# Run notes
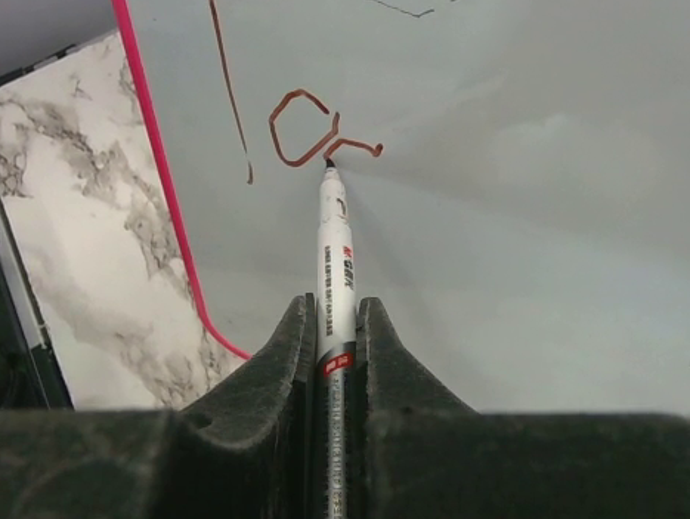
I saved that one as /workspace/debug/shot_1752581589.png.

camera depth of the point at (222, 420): 3.0 inches
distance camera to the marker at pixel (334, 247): 6.2 inches
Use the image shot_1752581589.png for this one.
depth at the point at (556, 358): 8.1 inches
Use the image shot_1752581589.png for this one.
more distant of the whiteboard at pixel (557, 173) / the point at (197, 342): The point at (197, 342)
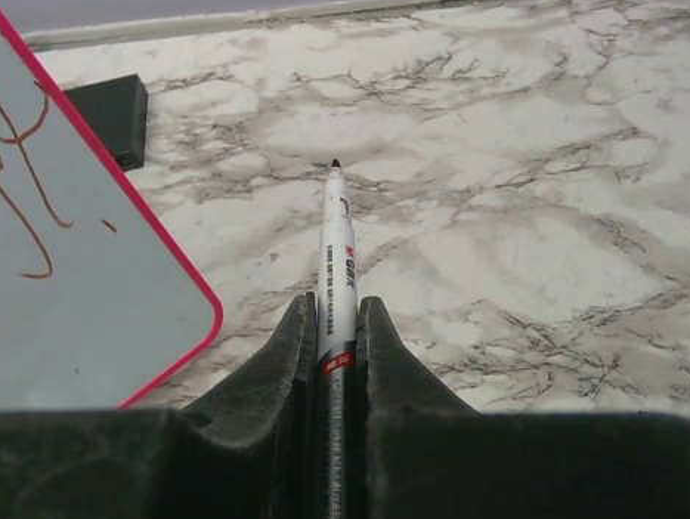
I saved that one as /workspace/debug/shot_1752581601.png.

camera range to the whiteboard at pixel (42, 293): 12.3 inches
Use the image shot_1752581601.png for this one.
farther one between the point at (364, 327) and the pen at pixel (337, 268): The pen at pixel (337, 268)
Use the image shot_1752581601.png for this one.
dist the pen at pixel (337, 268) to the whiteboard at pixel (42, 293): 8.9 inches
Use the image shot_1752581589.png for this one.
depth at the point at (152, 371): 13.8 inches
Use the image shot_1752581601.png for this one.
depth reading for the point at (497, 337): 14.7 inches
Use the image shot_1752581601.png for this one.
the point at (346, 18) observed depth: 22.9 inches
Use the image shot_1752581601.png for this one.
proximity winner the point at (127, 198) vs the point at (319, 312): The point at (319, 312)
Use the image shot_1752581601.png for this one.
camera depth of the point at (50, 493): 1.3 inches
